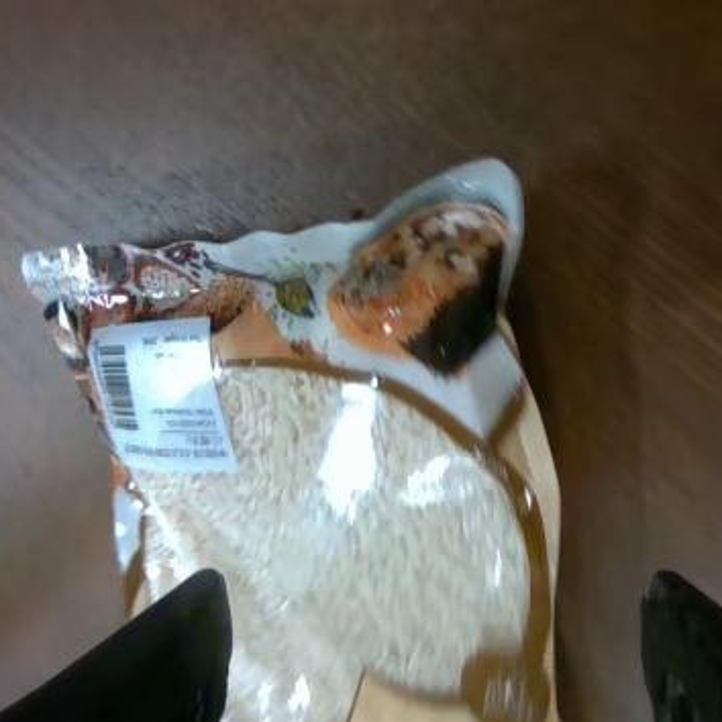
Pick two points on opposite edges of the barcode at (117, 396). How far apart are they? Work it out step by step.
Real size ≈ 2.2 cm
Opposite edges: (108, 345), (124, 429)
Size in pixels = √((124 − 108)² + (429 − 345)²) = 86 px
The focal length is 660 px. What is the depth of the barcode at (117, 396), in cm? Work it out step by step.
Depth = focal length × real size ÷ size in pixels = 660 × 2.2 ÷ 86 = 16.9 cm
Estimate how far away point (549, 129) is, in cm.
12.9
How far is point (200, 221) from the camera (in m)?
0.176
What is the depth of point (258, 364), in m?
0.140
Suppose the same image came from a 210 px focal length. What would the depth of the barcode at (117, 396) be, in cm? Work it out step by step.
Depth = focal length × real size ÷ size in pixels = 210 × 2.2 ÷ 86 = 5.4 cm
